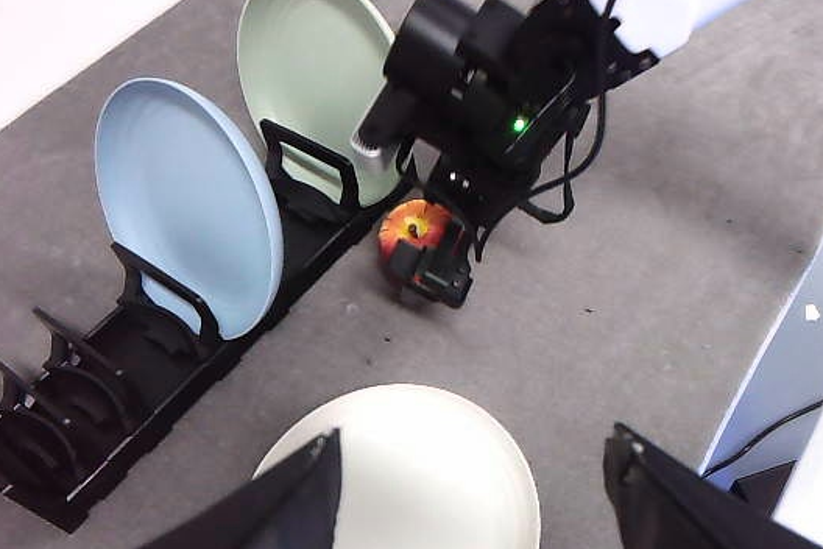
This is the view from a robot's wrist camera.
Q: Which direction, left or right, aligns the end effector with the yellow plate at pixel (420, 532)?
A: left
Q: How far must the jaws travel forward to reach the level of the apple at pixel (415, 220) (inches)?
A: about 17.1 in
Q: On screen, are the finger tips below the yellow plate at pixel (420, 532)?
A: no
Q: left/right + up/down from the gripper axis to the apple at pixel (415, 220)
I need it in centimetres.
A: left by 4.8 cm / down by 6.0 cm
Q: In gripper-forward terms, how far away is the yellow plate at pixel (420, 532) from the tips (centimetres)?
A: about 28.2 cm
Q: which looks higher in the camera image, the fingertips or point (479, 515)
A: the fingertips
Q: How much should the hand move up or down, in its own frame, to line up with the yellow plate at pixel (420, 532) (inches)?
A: down by 9.4 in
